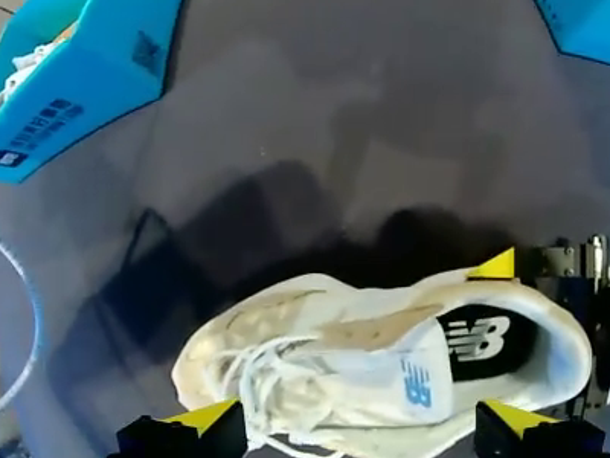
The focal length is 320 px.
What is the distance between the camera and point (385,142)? I'd say 24.7 centimeters.
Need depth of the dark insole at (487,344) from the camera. 18.1 centimeters or so.
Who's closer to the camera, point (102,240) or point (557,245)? Point (557,245), I think.
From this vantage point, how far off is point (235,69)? Around 28.7 centimeters.
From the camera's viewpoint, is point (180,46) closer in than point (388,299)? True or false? false
